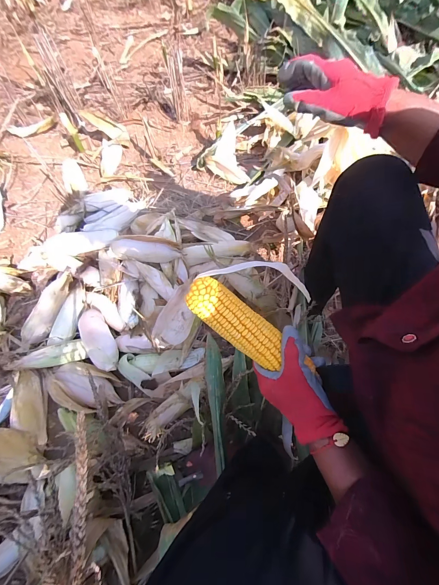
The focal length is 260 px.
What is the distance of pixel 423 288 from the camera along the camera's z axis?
0.271 m

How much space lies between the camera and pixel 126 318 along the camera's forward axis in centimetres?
72.5

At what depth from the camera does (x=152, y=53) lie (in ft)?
5.461

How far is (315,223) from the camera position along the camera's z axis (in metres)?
0.773

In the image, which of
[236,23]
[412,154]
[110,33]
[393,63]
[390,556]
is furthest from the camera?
[110,33]

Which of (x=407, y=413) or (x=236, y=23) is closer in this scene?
(x=407, y=413)

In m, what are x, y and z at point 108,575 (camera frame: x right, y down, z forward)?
(-0.193, 0.497, 0.449)

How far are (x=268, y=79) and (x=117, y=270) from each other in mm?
1328

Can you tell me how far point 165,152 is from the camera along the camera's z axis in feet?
4.083

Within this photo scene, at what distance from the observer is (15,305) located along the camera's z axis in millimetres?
907

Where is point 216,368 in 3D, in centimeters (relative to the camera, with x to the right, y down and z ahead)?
(-0.5, 16.6, 55.9)

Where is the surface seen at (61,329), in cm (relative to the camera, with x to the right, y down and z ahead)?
(-45.7, 11.0, 77.7)

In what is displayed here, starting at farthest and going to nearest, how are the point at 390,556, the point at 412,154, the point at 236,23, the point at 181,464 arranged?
the point at 236,23 > the point at 181,464 > the point at 412,154 > the point at 390,556

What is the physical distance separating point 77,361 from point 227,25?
2041 millimetres

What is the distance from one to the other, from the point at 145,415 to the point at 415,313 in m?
0.629

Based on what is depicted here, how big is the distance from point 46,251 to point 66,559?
2.785 feet

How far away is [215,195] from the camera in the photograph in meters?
1.066

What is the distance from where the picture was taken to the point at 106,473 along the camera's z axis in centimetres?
49.3

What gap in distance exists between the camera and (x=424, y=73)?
1072 mm

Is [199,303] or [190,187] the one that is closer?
[199,303]

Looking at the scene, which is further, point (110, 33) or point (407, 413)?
point (110, 33)

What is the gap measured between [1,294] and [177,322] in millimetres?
642

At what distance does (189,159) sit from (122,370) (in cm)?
97.0
